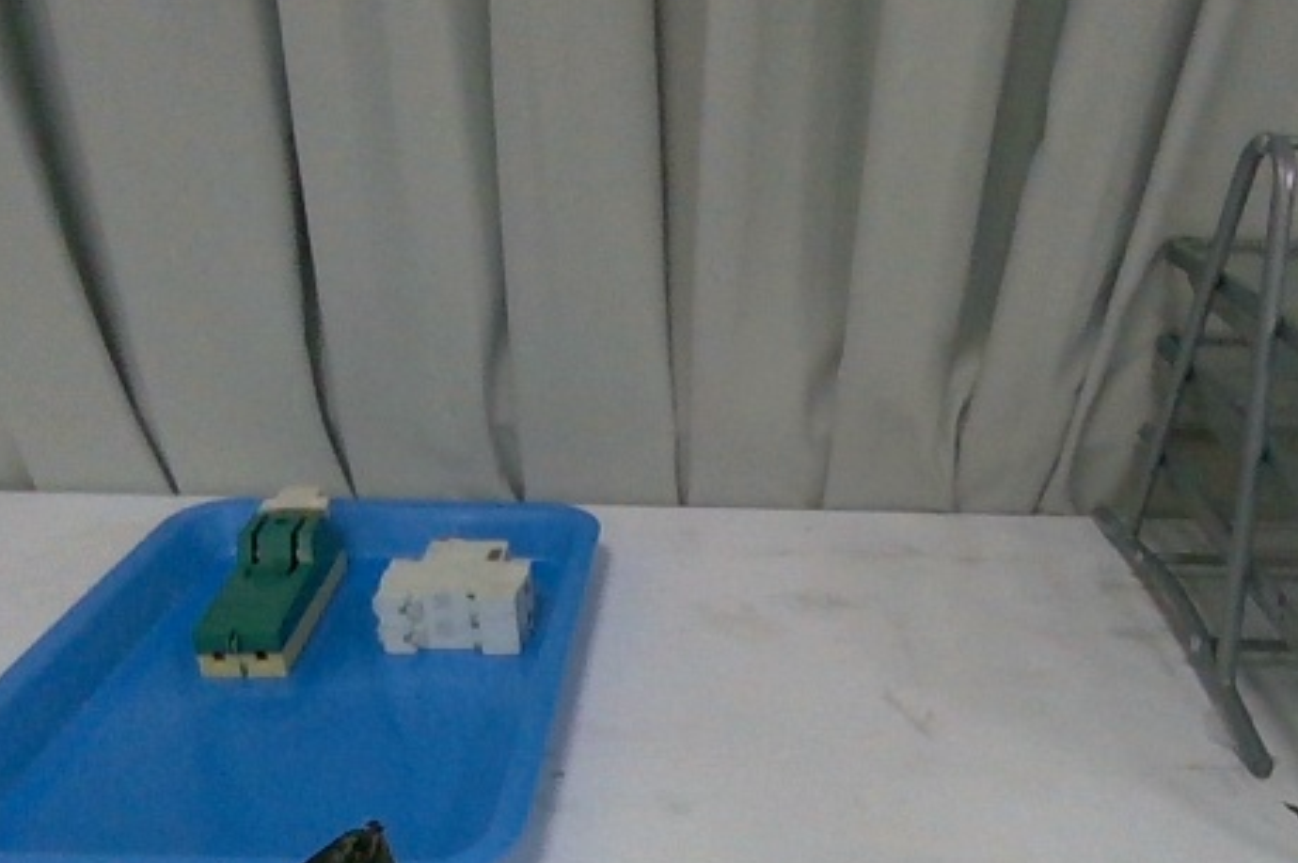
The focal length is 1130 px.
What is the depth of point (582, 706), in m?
0.563
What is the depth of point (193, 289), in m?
0.667
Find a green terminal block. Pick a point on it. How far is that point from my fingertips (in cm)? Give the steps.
Where the fingertips would meet: pixel (831, 840), depth ≈ 10.2 cm
Green terminal block: pixel (272, 596), depth ≈ 59.4 cm
Ahead = object depth − fingertip depth = 59.4 − 10.2 = 49.2 cm
Right of the fingertips ≈ -25.3 cm
Down from the fingertips ≈ -2.5 cm
Straight-line distance = √(ahead² + right² + down²) = √(49.2² + (-25.3)² + (-2.5)²) = 55.4 cm
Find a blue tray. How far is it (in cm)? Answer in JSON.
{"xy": [83, 757], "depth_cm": 52.3}
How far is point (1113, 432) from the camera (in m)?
0.719
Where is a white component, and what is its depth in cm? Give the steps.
Position in the image: (458, 596)
Edge pixels: (373, 597), (531, 597)
Span in pixels = 531 − 373 = 158 px
Actual span ≈ 8.2 cm
Distance from the camera = focal length × actual span ÷ span in pixels = 1130 × 8.2 ÷ 158 = 58.6 cm
